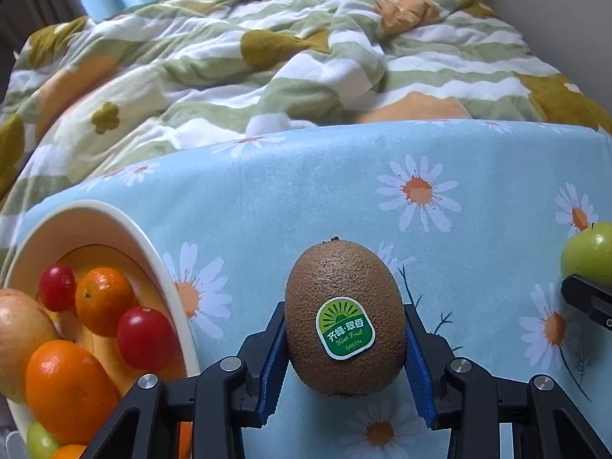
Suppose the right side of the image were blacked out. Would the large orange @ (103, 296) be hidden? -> No
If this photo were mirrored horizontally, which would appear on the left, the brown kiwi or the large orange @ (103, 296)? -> The brown kiwi
